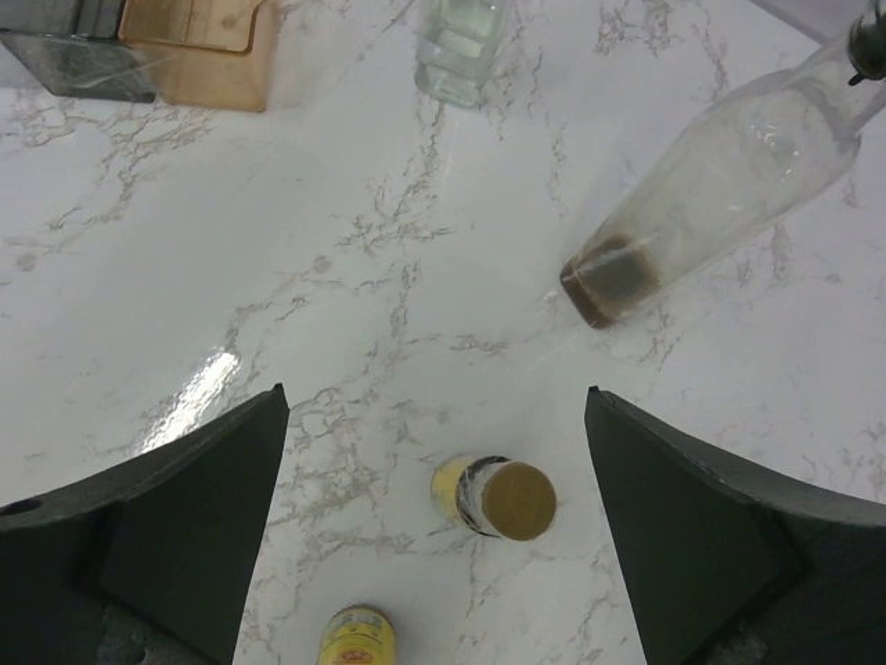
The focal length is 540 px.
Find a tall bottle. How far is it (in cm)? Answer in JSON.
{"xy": [780, 137], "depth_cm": 19.9}
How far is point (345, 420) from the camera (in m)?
0.353
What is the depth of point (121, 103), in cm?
39.2
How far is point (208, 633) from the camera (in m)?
0.102
